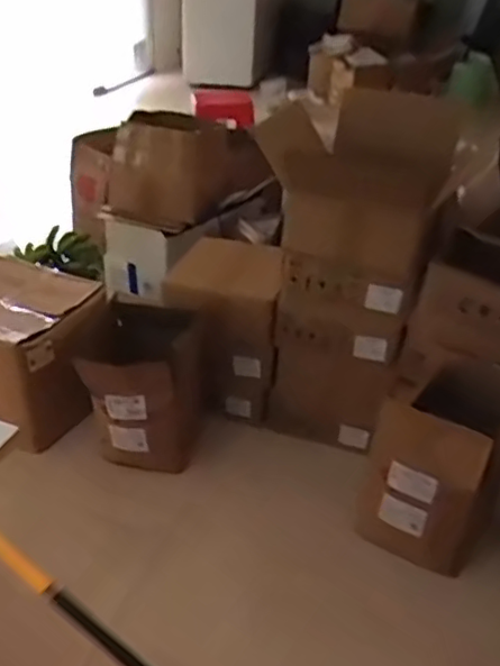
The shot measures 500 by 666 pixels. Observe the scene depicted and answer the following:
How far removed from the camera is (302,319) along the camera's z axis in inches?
66.17

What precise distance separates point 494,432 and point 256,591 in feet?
2.240

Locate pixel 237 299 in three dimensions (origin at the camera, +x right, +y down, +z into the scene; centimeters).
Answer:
(-3.4, -8.1, 169.1)

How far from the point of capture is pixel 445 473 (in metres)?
1.392

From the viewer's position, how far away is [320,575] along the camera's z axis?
155.0 centimetres

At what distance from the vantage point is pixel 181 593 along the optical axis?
153.3cm

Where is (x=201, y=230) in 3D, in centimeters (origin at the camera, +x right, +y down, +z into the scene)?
(-15.6, -31.3, 211.1)

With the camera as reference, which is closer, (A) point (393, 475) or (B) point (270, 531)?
(A) point (393, 475)

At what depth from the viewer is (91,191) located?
8.158 ft

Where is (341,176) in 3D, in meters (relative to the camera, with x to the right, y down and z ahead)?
(0.184, -0.317, 1.453)

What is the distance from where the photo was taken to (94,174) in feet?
7.924

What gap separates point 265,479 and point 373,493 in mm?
319

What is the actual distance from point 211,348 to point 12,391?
1.717 feet

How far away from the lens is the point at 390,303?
1.644m

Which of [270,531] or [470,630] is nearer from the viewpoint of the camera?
[470,630]

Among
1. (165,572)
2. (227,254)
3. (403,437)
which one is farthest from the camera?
(227,254)

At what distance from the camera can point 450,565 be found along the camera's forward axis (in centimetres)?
149.4

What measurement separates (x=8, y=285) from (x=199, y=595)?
3.236 ft

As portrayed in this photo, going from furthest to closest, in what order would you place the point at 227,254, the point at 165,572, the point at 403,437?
the point at 227,254, the point at 165,572, the point at 403,437

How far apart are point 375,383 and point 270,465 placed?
1.169 ft

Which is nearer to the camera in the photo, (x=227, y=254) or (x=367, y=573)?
(x=367, y=573)

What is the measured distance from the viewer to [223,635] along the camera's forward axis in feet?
4.881

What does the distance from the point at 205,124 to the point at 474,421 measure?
1.122 m
